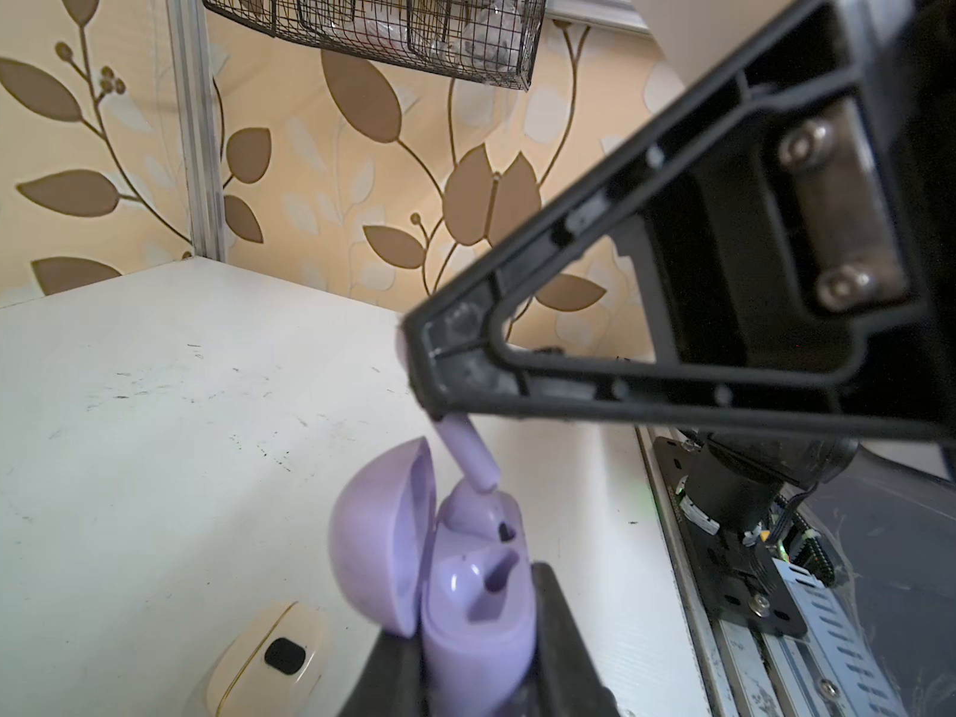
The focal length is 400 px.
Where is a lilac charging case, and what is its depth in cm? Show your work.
Position in the image: (415, 563)
Endpoints: (381, 625), (521, 519)
Apparent span = sqrt((521 - 381)^2 + (625 - 519)^2) = 176 px
True span ≈ 3.7 cm
Distance = focal length * true span / apparent span = 400 * 3.7 / 176 = 8.4 cm
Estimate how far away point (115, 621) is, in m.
0.209
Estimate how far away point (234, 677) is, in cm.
18.2
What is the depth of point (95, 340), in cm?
40.5
